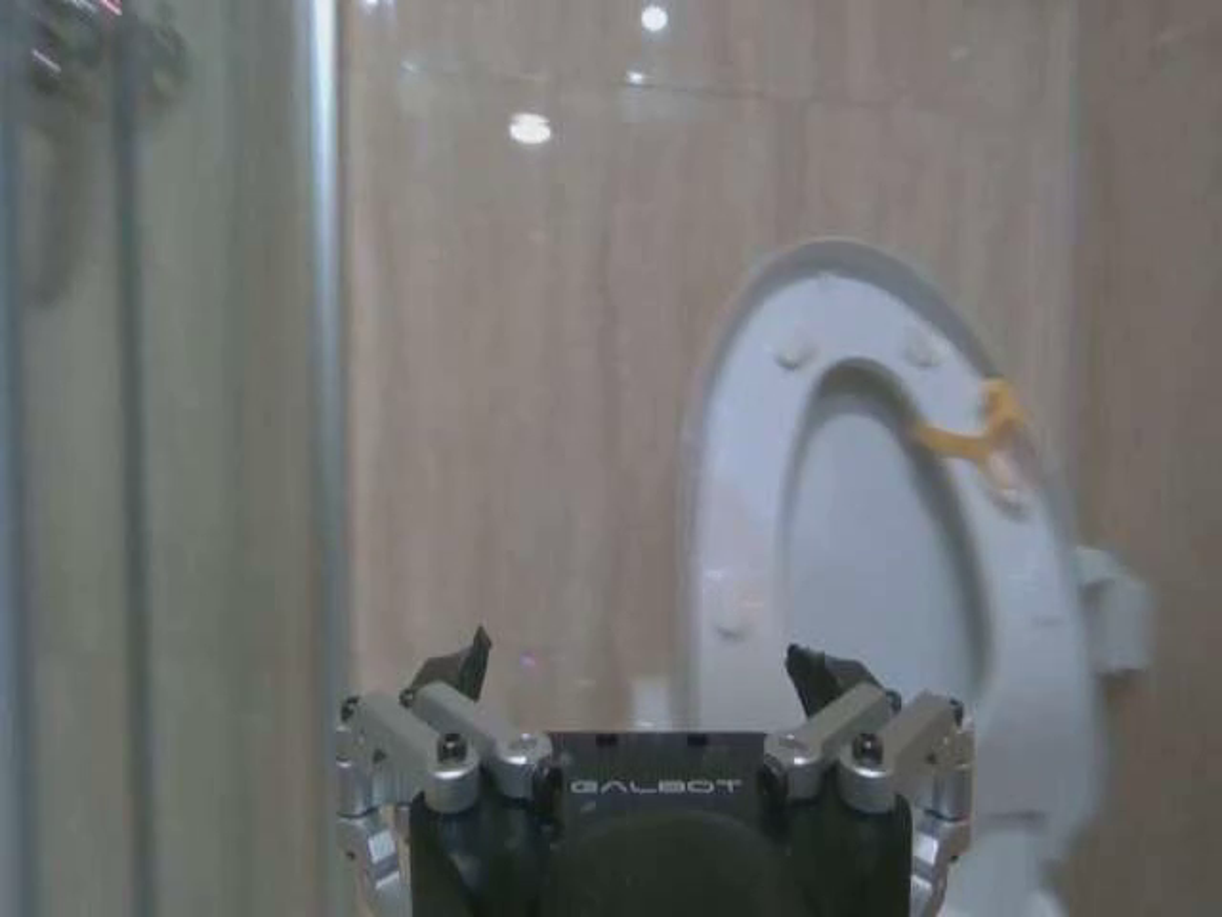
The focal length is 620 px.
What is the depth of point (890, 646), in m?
0.608
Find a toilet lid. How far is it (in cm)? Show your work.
Position in the image: (860, 530)
Endpoints: (686, 551), (1070, 561)
Apparent span = √((1070 - 686)² + (561 - 551)²) = 384 px
Real span ≈ 35.5 cm
Distance from the camera = focal length × real span / apparent span = 620 × 35.5 / 384 = 57.3 cm
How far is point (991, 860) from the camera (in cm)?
57.8
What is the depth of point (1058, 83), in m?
0.903
